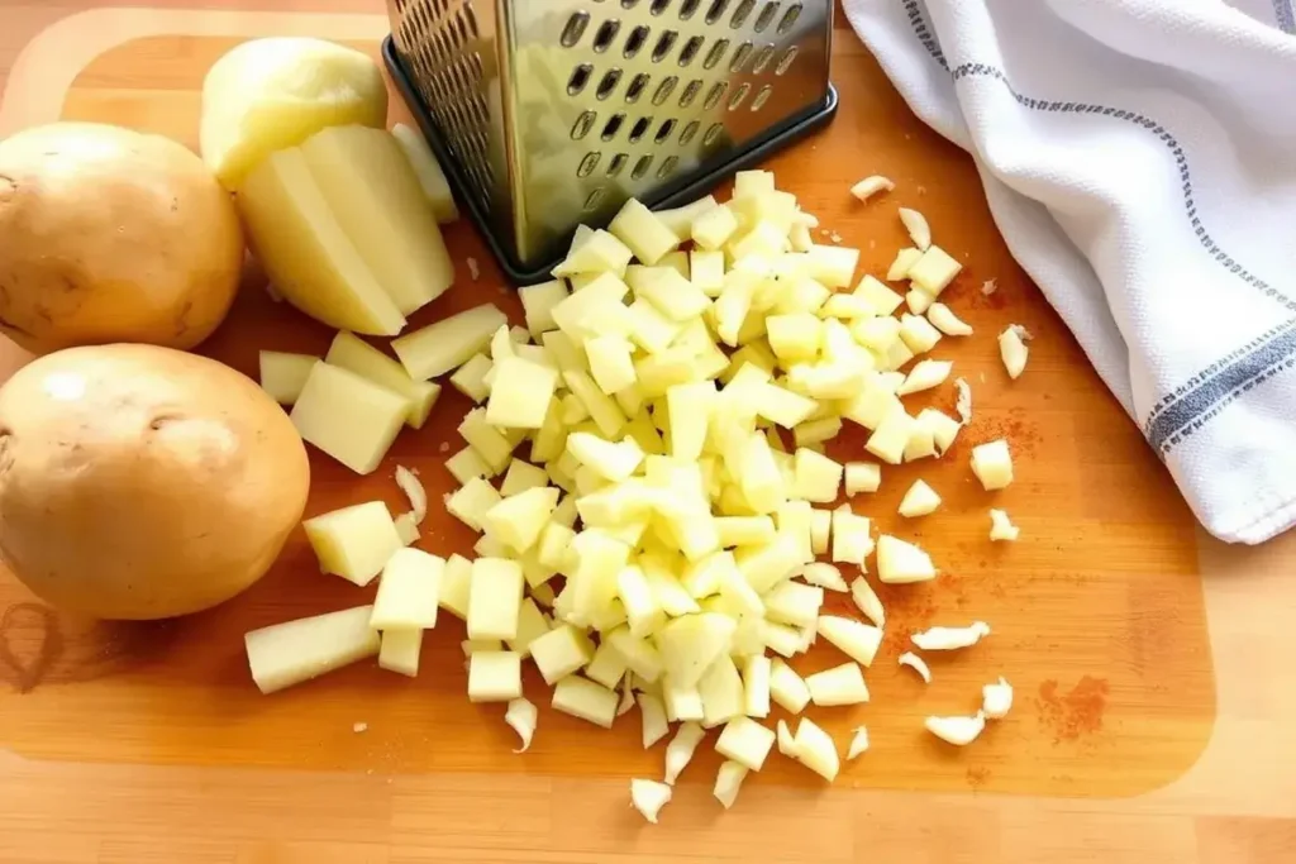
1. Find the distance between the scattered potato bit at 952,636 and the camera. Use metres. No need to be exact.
approximately 0.51 m
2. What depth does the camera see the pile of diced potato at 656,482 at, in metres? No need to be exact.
approximately 0.51 m
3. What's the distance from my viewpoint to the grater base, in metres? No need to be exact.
approximately 0.56 m
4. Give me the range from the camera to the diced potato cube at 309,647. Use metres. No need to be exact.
approximately 0.51 m
